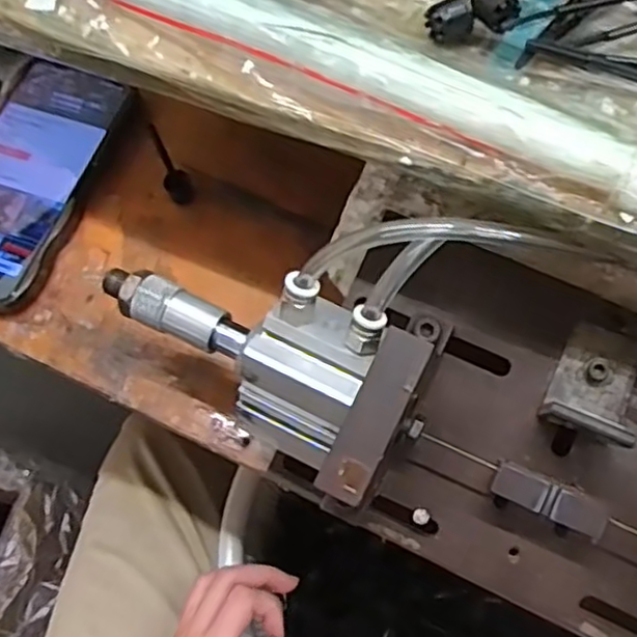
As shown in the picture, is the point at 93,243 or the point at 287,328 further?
the point at 93,243

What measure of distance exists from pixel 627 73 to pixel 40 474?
22.37 inches

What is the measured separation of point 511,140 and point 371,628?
0.386 meters

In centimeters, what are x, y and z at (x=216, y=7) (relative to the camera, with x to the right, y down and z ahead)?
(-4.0, -12.4, 29.1)

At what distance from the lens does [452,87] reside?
0.852ft

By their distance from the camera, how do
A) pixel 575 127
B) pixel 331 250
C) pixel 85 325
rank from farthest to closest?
pixel 85 325 → pixel 331 250 → pixel 575 127

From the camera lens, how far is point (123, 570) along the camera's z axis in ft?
1.644

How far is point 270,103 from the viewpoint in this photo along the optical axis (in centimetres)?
28.4

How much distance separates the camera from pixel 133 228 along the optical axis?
427mm

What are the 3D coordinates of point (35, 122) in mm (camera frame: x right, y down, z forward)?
(-172, -119, 451)

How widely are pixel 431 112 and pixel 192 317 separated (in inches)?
5.49

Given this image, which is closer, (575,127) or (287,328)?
(575,127)

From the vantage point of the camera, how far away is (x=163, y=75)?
299 mm

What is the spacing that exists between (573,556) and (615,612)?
0.102ft

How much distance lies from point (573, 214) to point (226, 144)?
24.3 cm

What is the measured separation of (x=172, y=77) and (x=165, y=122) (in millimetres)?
153

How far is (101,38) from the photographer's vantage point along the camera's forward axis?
1.015 feet

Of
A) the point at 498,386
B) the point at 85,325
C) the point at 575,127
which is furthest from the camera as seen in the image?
the point at 85,325

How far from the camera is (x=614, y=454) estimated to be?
0.306 metres

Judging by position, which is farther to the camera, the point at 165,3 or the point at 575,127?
the point at 165,3

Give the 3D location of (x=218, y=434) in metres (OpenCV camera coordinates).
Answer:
(-0.053, 0.062, 0.373)

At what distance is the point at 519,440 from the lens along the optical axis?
31.9 cm

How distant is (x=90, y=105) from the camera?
452mm
